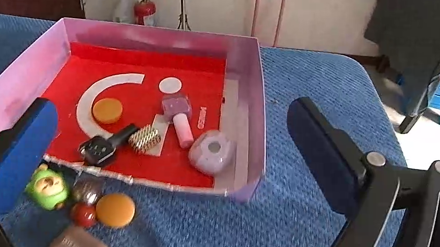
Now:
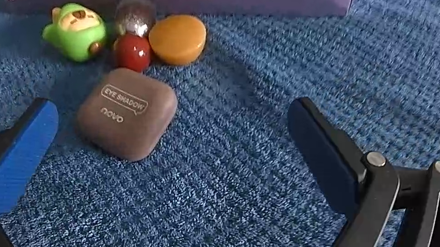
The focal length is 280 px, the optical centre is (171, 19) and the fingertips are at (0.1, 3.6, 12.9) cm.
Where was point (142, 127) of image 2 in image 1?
out of view
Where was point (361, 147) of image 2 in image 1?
out of view
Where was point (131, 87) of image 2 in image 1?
[81, 242]
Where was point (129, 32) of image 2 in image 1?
[83, 202]
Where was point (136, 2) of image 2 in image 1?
[90, 177]
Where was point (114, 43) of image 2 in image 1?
[72, 207]
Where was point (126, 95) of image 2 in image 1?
[78, 246]
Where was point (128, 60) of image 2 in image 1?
[81, 220]
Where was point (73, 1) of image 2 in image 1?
[44, 161]
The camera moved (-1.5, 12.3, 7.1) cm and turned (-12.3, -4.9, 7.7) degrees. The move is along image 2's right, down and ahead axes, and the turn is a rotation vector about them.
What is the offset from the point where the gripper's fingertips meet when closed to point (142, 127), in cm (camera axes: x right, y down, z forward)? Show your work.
In image 1: out of view, so can't triangulate
Depth ~ 13.0 cm
Right of the camera ~ -1.4 cm
Down from the camera ~ 5.3 cm
Offset = (right, down, depth) - fingertips = (-1.4, 5.3, 13.0) - (0.1, 3.6, 12.9) = (-1.5, 1.7, 0.1) cm
Would the fingertips close on that exact spot? maybe
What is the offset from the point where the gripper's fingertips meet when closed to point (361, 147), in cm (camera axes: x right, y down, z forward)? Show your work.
In image 1: out of view, so can't triangulate
Depth ~ 11.1 cm
Right of the camera ~ 10.0 cm
Down from the camera ~ 6.8 cm
Offset = (right, down, depth) - fingertips = (10.0, 6.8, 11.1) - (0.1, 3.6, 12.9) = (9.9, 3.2, -1.8) cm
Would the fingertips close on that exact spot? no
